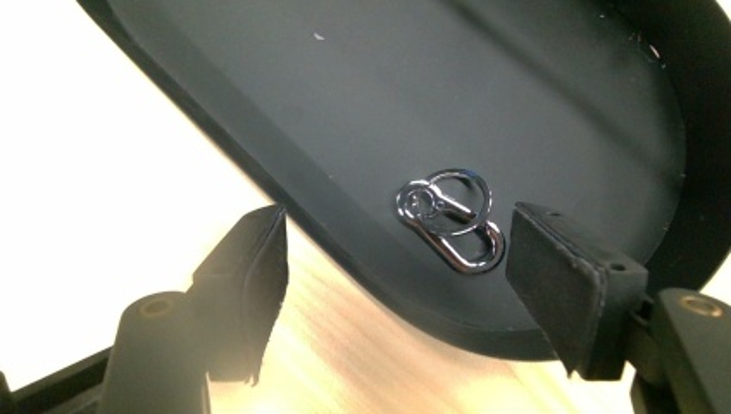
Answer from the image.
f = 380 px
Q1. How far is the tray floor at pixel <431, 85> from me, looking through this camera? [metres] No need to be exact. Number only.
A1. 0.16

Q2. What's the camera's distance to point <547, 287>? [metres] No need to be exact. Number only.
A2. 0.08

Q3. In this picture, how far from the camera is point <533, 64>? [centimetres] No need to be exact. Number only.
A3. 16

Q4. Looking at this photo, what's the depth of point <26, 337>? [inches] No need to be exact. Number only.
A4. 6

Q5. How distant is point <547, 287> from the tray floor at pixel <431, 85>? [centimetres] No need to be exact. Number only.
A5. 10

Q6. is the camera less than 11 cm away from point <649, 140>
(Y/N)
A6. N

